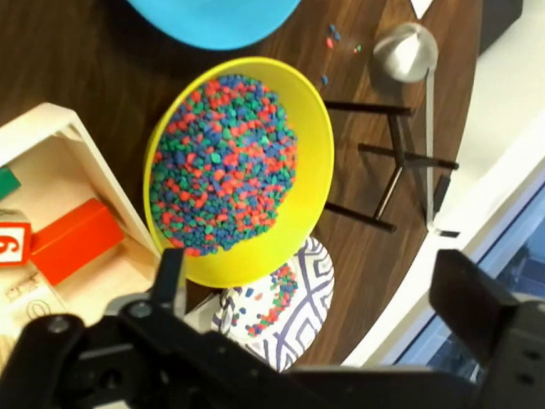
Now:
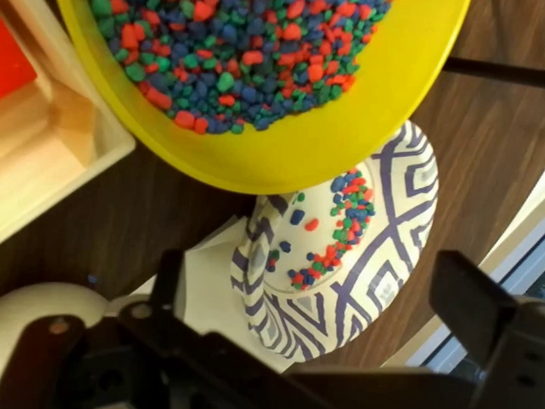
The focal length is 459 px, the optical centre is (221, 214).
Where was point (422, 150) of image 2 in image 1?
[320, 252]
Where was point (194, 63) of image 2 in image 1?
[194, 224]
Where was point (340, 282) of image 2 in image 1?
[278, 331]
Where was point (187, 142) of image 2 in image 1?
[189, 262]
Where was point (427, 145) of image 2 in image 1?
[322, 249]
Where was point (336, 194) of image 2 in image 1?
[273, 277]
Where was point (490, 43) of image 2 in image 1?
[365, 180]
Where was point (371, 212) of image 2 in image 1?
[296, 286]
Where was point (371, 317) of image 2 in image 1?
[298, 354]
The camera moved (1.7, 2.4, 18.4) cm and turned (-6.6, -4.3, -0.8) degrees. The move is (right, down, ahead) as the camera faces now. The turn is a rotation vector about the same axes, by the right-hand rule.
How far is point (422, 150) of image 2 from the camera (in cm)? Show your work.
Same point in image 1: (320, 252)
Lens distortion: small
Corrected for the turn = (320, 252) rotated by (6.6, 4.3, 0.8) degrees = (356, 201)
Parallax in x = 356 − 422 = -66 px
Pixels from centre = 356 − 221 = 135 px
Depth = (focal length × move right − pixels from centre × move ahead) / parallax = (459 × 1.7 − 135 × 18.4) / (-66) = (780.3 − 2484) / (-66) = -1703.7 / (-66) = 25.8 cm
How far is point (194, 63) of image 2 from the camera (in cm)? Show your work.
Same point in image 1: (194, 224)
Lens distortion: small
Corrected for the turn = (194, 224) rotated by (6.6, 4.3, 0.8) degrees = (229, 171)
Parallax in y = 171 − 63 = 108 px
Pixels from centre = 171 − 214 = -43 px
Depth = (focal length × move down − pixels from centre × move ahead) / parallax = (459 × 2.4 − (-43) × 18.4) / 108 = (1101.6 − (-791.2)) / 108 = 1892.8 / 108 = 17.5 cm
